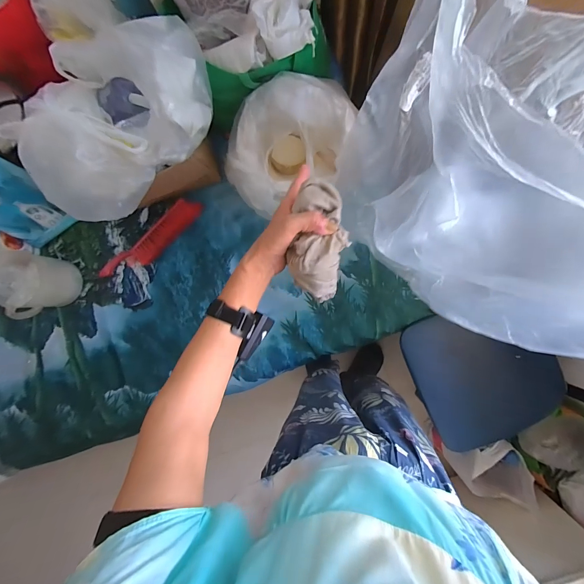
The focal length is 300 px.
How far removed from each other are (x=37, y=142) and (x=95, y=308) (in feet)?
1.769

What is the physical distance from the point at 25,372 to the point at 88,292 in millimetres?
346

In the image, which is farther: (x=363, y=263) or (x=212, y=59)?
(x=363, y=263)

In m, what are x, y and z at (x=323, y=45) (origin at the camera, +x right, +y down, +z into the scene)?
(0.092, -0.719, 0.890)

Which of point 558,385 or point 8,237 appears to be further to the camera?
point 8,237

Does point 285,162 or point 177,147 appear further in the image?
point 285,162

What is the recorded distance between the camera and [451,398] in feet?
2.843

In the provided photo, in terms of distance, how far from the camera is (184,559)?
0.203 metres

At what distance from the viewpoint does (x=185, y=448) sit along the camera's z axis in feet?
0.969

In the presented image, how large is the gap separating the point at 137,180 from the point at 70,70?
0.829ft

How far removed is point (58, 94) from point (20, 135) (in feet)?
0.385

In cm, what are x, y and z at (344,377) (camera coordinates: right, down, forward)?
(23.1, 37.4, 133.4)

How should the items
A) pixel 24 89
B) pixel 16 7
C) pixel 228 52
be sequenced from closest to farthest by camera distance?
pixel 228 52 < pixel 16 7 < pixel 24 89

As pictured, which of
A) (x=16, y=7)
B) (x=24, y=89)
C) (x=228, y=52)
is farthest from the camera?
(x=24, y=89)

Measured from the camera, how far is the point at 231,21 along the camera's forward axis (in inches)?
27.84

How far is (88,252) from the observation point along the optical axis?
105.1 centimetres

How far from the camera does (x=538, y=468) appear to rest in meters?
0.931

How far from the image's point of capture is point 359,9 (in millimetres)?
911

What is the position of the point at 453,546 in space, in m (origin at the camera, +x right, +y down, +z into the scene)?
(0.128, 0.202, 0.241)

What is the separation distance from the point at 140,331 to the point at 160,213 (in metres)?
0.394

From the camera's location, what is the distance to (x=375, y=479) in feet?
0.990

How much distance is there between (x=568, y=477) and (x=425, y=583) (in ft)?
3.489

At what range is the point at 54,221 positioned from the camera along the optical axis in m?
1.008
